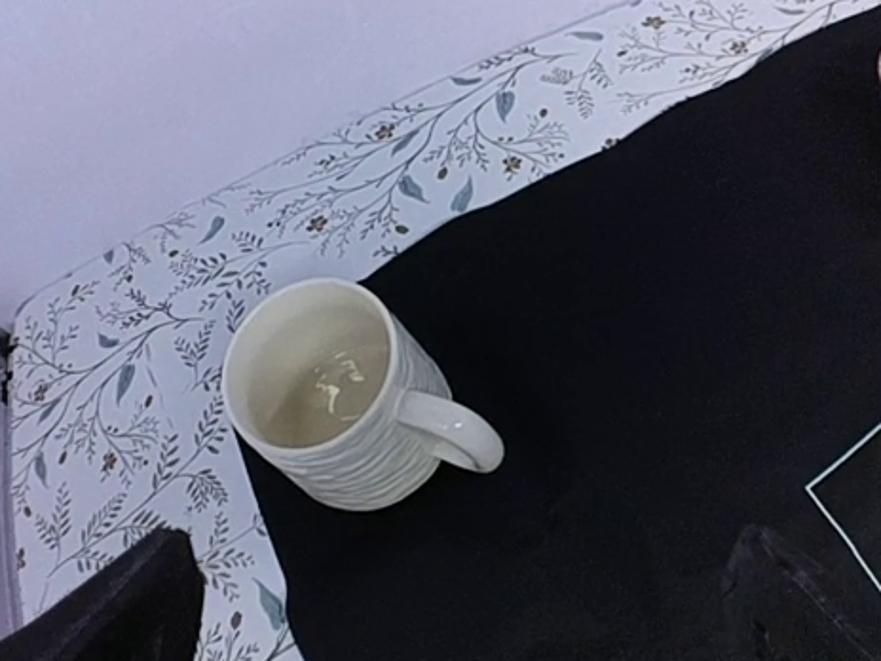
Before grasping the floral cloth seen at x=122, y=445, should you move the gripper right? Answer yes or no.
no
Before grasping the cream mug seen at x=335, y=396, should you move the gripper right? Answer yes or no.
no
What is the projected distance from the fingertips to the cream mug seen at x=335, y=396 along the approach direction? Tell me briefly.
21.1 cm from the fingertips.
Approach-axis distance from fingertips to the floral cloth seen at x=122, y=445, please. Tell me briefly.
22.2 cm.
